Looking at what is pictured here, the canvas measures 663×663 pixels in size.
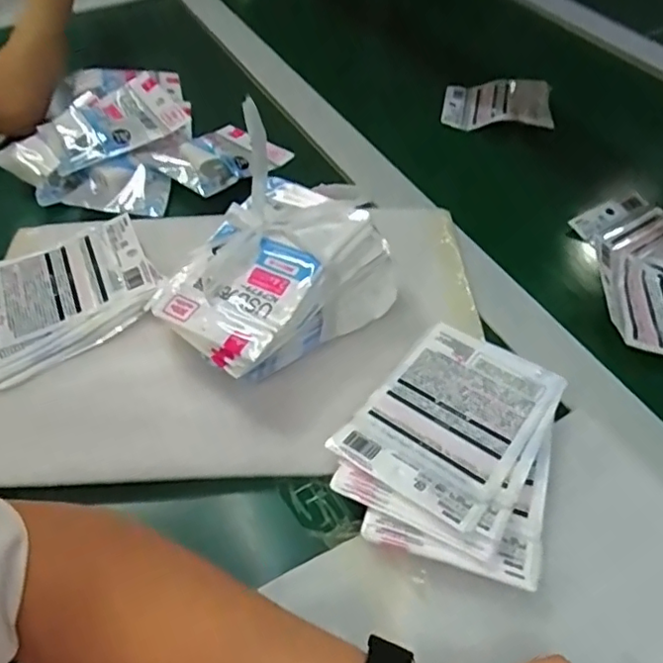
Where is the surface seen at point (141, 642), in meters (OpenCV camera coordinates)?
(-0.089, 0.145, 0.274)

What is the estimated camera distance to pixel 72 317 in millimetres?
459

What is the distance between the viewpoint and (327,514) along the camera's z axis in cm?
37.9

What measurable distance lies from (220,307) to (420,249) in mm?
190

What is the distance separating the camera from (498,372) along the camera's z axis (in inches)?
16.45

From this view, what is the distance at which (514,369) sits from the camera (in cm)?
41.9

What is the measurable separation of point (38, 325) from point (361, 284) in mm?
252

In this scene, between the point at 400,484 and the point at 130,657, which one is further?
the point at 400,484

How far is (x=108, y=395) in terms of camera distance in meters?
0.432

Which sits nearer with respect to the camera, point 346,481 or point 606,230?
point 346,481

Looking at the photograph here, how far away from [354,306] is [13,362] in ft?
0.851

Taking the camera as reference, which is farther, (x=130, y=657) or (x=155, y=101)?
(x=155, y=101)

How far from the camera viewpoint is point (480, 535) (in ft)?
1.085

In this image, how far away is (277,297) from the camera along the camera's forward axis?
16.14 inches

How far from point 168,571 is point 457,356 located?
24.5 cm

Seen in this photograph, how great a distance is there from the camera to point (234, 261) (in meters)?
0.428

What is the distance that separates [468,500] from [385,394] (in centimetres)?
9.1

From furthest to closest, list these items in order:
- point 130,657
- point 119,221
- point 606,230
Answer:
point 606,230, point 119,221, point 130,657

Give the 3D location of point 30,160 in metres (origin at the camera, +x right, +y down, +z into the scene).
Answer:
(-0.289, -0.164, 0.564)

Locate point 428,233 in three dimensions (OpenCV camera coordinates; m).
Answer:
(0.086, -0.087, 0.518)

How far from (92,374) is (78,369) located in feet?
0.043

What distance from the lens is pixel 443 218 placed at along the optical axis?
0.535m

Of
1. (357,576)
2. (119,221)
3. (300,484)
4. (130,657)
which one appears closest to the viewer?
(130,657)
